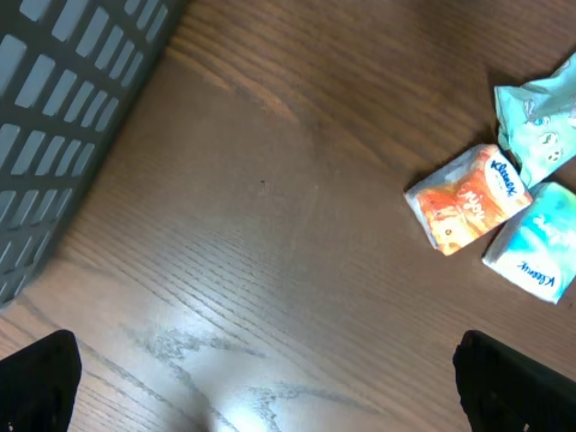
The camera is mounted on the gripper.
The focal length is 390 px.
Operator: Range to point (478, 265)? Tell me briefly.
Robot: 12.5 in.
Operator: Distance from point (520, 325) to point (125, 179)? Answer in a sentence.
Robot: I'd say 13.3 in.
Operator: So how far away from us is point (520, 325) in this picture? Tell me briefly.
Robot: Close to 12.5 in.
